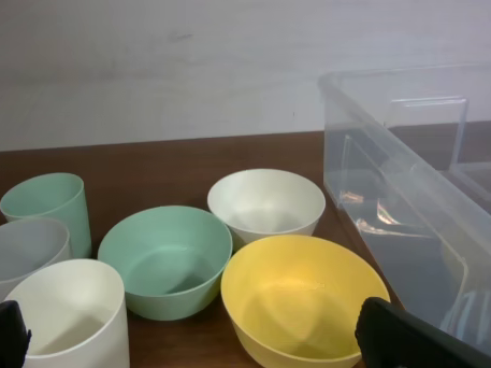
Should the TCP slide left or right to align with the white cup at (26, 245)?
Left
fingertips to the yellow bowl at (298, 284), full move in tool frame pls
0.093 metres to the right, then 0.139 metres down, then 0.176 metres forward
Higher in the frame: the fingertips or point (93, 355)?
The fingertips
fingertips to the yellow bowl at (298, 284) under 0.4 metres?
Yes
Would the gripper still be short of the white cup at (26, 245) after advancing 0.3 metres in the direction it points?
No
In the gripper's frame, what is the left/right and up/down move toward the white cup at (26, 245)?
0.146 metres to the left, then 0.099 metres down
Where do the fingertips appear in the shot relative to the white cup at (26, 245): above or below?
Below
